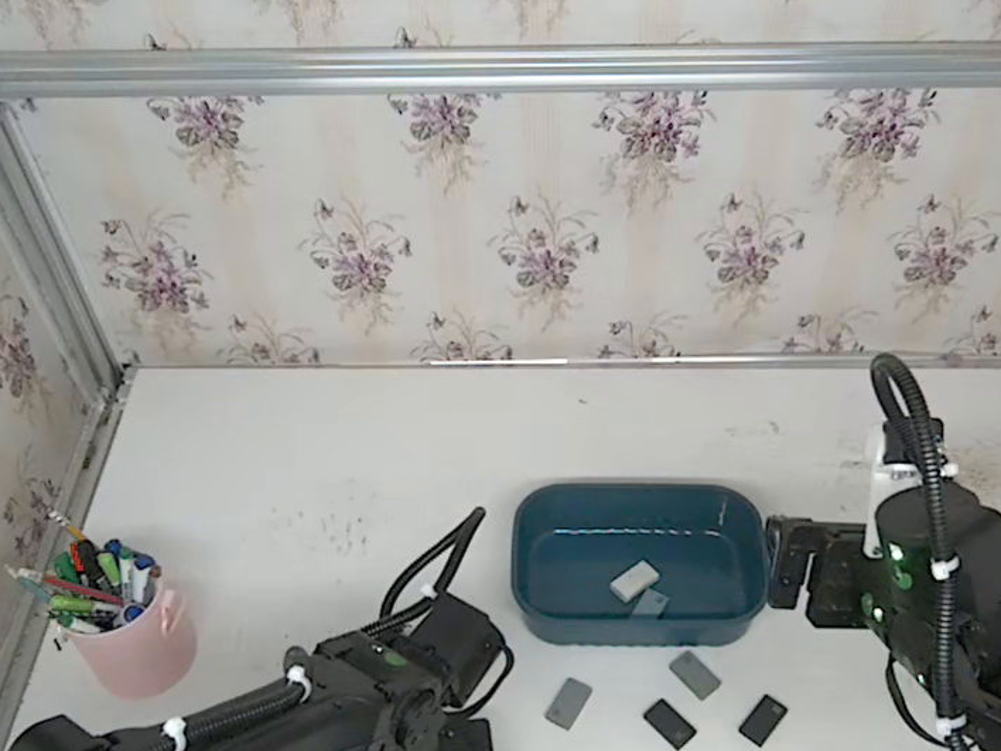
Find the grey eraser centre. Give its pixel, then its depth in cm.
(569, 699), 94.8 cm
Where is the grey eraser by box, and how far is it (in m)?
(693, 675), 0.964 m
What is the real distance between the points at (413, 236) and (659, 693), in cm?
55.7
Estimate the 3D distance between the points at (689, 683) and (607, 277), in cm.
47.4
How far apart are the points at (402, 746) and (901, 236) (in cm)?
81.2
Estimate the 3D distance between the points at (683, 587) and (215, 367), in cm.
63.0
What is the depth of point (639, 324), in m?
1.23
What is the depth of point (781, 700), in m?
0.94
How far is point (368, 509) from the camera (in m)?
1.09
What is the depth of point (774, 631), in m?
0.99
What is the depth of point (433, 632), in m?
0.73
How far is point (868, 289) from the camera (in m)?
1.20
